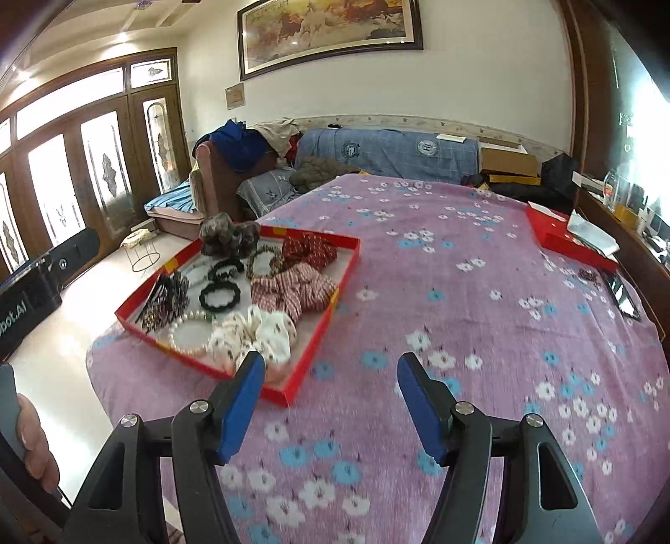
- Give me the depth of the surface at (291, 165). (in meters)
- Roughly 2.02m
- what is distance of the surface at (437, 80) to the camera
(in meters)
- Roughly 1.30m
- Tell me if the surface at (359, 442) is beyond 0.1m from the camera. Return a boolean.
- True
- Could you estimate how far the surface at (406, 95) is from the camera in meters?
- Roughly 1.49m
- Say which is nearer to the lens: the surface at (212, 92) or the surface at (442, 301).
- The surface at (442, 301)
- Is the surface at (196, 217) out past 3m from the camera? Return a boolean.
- False
